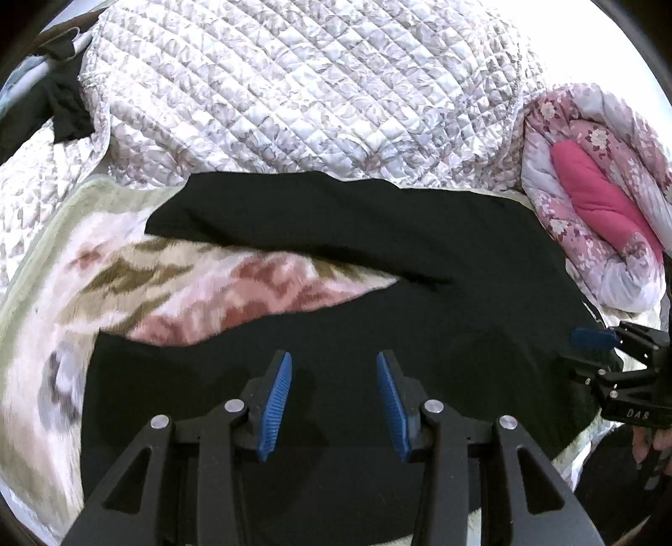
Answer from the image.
depth reading for the quilted white coverlet at pixel (x=303, y=93) (millimetres): 314
the spot at (x=399, y=297) camera distance (millimetres): 231
the floral fleece blanket at pixel (x=177, y=277) depth (millimetres): 226
the spot at (x=330, y=360) vs the spot at (x=322, y=229) farther: spot at (x=322, y=229)
